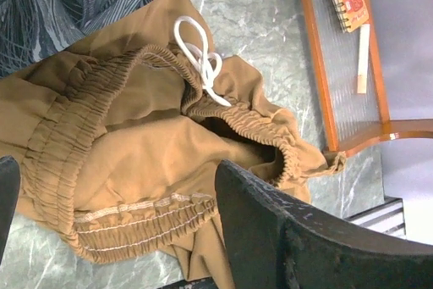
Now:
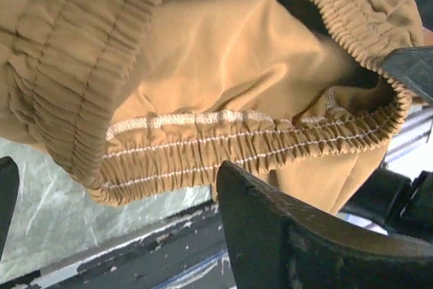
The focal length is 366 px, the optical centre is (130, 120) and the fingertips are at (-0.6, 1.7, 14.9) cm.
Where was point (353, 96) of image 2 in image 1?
[265, 169]
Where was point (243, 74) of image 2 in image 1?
[184, 171]
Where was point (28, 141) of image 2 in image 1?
[36, 218]
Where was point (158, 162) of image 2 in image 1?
[128, 235]
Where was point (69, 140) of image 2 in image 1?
[55, 203]
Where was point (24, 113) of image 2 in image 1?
[30, 190]
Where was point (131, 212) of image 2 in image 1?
[114, 286]
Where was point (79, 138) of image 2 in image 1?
[59, 200]
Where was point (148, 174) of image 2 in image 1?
[121, 243]
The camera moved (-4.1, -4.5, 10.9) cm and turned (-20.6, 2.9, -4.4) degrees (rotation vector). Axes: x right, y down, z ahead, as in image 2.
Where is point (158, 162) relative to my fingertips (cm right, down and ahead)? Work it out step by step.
Same point in image 1: (128, 235)
Lens distortion: small
Without the rotation = (128, 235) rotated by (20.6, -2.9, 4.4) degrees = (106, 99)
Shift in y = 99 - 162 = -63 px
Pixels from centre = 99 - 120 = -21 px
Depth = (focal length * move down - pixels from centre * move ahead) / shift = (366 * (-4.5) - (-21) * 10.9) / (-63) = (-1647 - (-228.9)) / (-63) = -1418.1 / (-63) = 22.5 cm
Right of the camera = (x - centre x) * depth / focal length = (158 - 130) * 22.5 / 366 = 1.7 cm
Down from the camera = (y - centre y) * depth / focal length = (162 - 120) * 22.5 / 366 = 2.6 cm
Offset = (right, down, depth) - fingertips = (1.7, 2.6, 22.5) - (-0.6, 1.7, 14.9) = (2.3, 0.9, 7.6) cm
Between the fingers? no
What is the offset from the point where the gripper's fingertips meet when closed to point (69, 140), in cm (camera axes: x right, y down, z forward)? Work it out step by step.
Same point in image 1: (55, 203)
Lens distortion: small
Without the rotation = (55, 203) rotated by (20.6, -2.9, 4.4) degrees = (35, 63)
Shift in y = 63 - 140 = -77 px
Pixels from centre = 63 - 120 = -57 px
Depth = (focal length * move down - pixels from centre * move ahead) / shift = (366 * (-4.5) - (-57) * 10.9) / (-77) = (-1647 - (-621.3)) / (-77) = -1025.7 / (-77) = 13.3 cm
Right of the camera = (x - centre x) * depth / focal length = (69 - 130) * 13.3 / 366 = -2.2 cm
Down from the camera = (y - centre y) * depth / focal length = (140 - 120) * 13.3 / 366 = 0.7 cm
Offset = (right, down, depth) - fingertips = (-2.2, 0.7, 13.3) - (-0.6, 1.7, 14.9) = (-1.6, -1.0, -1.6) cm
Between the fingers? no
